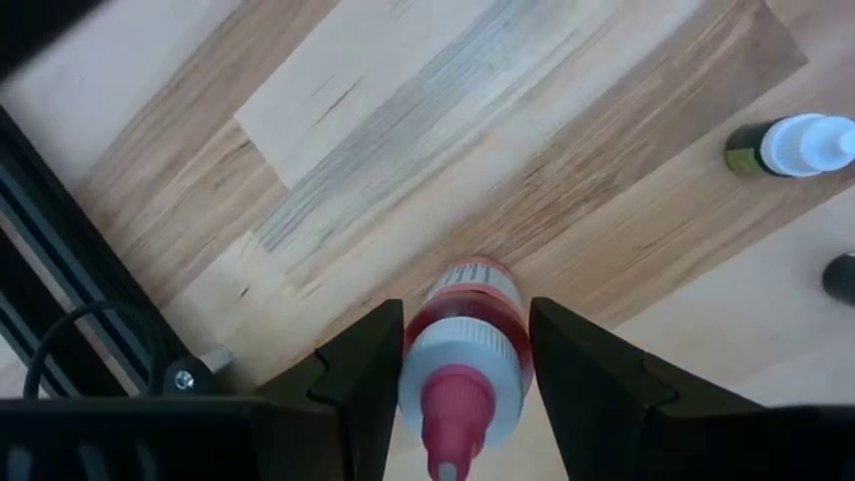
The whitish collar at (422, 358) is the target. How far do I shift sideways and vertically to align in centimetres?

Left by 1.2 cm / down by 0.0 cm

